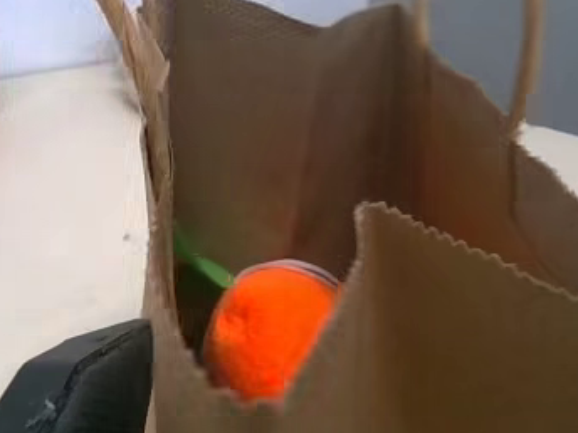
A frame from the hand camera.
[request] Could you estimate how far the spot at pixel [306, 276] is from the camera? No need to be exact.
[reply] Close to 13 cm.
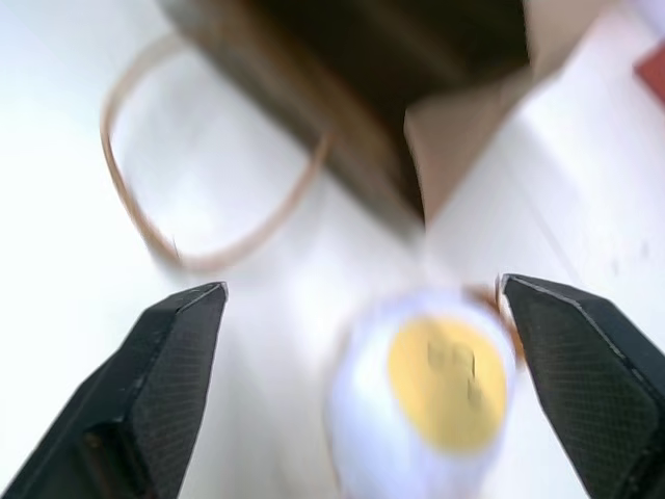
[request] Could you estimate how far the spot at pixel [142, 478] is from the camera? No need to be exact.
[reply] Close to 6 cm.
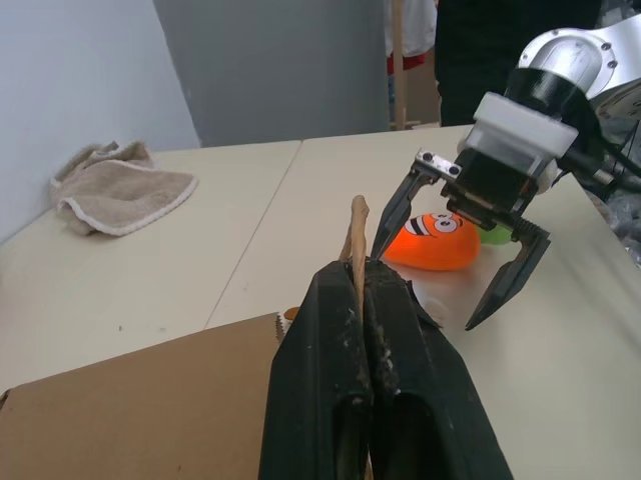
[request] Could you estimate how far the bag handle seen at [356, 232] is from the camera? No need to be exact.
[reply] Close to 9 cm.
